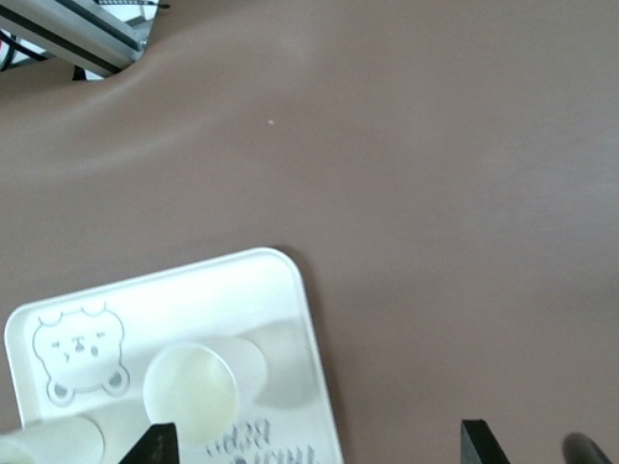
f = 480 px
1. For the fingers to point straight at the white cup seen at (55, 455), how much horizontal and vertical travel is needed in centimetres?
23.4 centimeters to the left and 13.5 centimeters down in the gripper's frame.
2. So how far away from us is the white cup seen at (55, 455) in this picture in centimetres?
39.6 centimeters, roughly.
